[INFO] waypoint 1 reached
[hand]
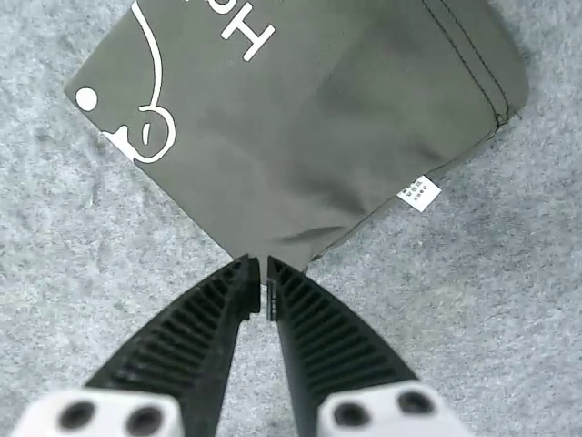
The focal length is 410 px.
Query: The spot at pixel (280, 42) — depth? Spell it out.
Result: eighteen centimetres
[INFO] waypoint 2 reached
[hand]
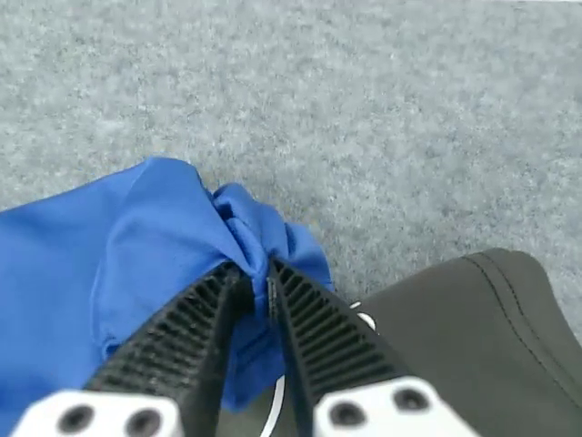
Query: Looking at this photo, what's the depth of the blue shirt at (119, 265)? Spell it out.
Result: fourteen centimetres
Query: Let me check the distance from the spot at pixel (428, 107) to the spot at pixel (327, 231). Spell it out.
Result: eleven centimetres
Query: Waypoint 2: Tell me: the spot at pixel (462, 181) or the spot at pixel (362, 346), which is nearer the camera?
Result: the spot at pixel (362, 346)
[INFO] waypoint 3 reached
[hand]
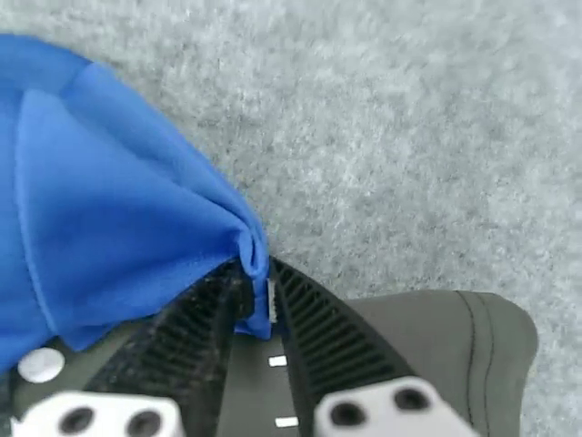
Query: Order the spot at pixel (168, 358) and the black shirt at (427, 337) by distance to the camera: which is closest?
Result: the spot at pixel (168, 358)
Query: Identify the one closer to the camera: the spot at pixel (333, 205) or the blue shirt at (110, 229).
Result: the blue shirt at (110, 229)
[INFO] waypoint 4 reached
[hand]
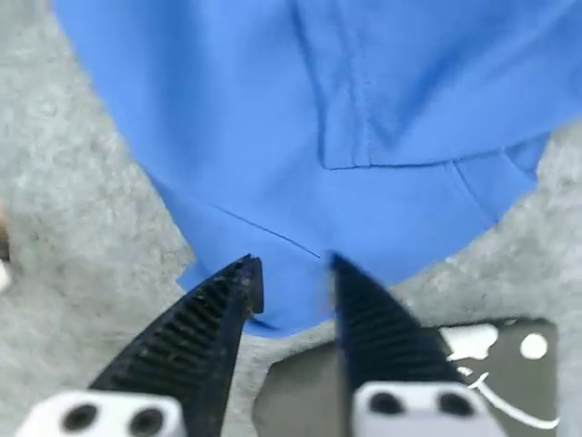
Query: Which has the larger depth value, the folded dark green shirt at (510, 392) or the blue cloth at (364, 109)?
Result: the folded dark green shirt
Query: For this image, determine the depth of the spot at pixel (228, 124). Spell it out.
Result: seventeen centimetres
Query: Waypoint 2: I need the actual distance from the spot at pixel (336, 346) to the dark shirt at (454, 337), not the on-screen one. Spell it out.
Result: nine centimetres
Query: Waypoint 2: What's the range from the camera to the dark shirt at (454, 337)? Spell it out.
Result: sixteen centimetres
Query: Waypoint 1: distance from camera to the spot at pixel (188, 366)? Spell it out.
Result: nine centimetres
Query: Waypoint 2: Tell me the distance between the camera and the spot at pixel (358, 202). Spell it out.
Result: twenty-one centimetres
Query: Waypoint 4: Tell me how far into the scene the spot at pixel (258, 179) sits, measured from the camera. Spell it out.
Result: eighteen centimetres
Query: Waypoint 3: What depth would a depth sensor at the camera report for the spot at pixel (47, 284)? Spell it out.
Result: twelve centimetres
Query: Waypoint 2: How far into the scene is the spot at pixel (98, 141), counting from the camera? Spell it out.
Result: twenty-one centimetres
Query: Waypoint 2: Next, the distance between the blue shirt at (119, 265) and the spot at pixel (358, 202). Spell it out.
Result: twelve centimetres
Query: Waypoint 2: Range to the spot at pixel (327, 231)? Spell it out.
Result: twenty centimetres
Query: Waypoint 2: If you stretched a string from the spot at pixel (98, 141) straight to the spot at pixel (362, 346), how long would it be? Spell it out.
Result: eighteen centimetres
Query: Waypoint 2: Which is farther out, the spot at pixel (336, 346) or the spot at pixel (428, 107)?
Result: the spot at pixel (428, 107)
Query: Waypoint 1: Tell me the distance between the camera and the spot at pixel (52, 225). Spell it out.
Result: twenty-four centimetres
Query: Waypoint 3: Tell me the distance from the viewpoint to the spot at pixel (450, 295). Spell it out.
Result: fifteen centimetres
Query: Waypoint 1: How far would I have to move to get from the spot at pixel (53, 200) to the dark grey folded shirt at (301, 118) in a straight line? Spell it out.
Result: fifteen centimetres
